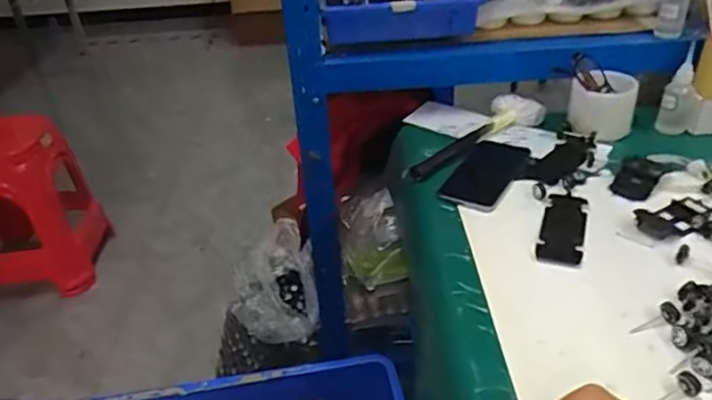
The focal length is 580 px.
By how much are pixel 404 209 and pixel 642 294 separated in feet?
1.647

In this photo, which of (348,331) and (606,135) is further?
(348,331)

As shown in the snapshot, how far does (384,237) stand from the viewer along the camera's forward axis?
40.15 inches

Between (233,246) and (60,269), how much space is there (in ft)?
1.770

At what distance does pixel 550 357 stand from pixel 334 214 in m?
0.586

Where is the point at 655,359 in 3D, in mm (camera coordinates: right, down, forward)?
(260, 138, 507)

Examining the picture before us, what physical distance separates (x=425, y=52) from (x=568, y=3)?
25.1 cm

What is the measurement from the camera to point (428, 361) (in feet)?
1.853

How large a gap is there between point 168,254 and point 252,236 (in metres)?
0.271

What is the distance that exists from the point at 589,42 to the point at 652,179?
259 mm

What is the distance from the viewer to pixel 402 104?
1053 mm

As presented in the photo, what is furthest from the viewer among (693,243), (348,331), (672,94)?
(348,331)

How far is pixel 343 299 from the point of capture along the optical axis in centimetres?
116.4

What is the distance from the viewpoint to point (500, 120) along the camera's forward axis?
87.1cm

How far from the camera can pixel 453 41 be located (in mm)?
891

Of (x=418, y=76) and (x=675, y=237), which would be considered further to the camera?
(x=418, y=76)

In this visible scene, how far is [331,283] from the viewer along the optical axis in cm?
117.3

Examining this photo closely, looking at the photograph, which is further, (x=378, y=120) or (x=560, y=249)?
(x=378, y=120)

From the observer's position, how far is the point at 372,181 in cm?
102.5

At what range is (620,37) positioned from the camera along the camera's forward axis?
2.899 ft

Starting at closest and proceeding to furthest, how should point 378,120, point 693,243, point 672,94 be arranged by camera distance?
point 693,243 → point 672,94 → point 378,120

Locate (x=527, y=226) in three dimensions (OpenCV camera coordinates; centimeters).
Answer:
(19.6, 3.0, 66.7)

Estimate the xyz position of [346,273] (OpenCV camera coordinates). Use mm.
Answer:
(-18, 143, 1135)
